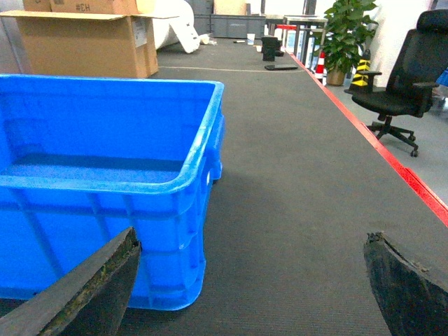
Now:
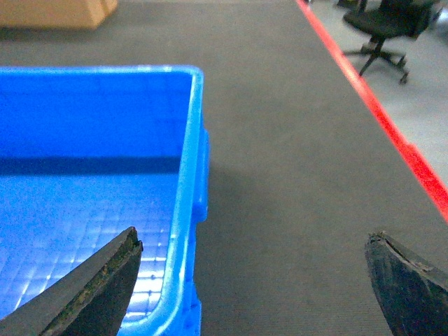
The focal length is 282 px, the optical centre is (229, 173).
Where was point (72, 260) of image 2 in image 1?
hidden
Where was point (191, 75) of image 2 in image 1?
[214, 84]
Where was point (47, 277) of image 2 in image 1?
hidden
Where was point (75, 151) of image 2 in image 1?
[111, 150]
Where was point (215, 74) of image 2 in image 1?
[234, 115]
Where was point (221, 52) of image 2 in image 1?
[240, 101]
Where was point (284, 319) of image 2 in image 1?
[282, 280]
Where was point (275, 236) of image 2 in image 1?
[278, 222]
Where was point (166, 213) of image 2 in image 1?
hidden
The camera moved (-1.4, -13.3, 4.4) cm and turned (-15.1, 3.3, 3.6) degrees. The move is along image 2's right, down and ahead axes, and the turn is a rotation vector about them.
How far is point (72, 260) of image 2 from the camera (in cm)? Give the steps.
In image 1: hidden, so can't triangulate
Depth by eye ≈ 35.9 cm
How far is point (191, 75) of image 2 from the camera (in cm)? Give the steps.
In image 1: (214, 84)
Lens distortion: small
Corrected for the turn = (214, 84) rotated by (15.1, -3.3, -3.6) degrees = (186, -6)
Shift in y = -6 - 75 = -81 px
Pixels from centre = -6 - 173 = -179 px
Depth = (focal length · move down - pixels from centre · move ahead) / shift = (282 · (-13.3) - (-179) · 4.4) / (-81) = (-3750.6 - (-787.6)) / (-81) = -2963 / (-81) = 36.6 cm
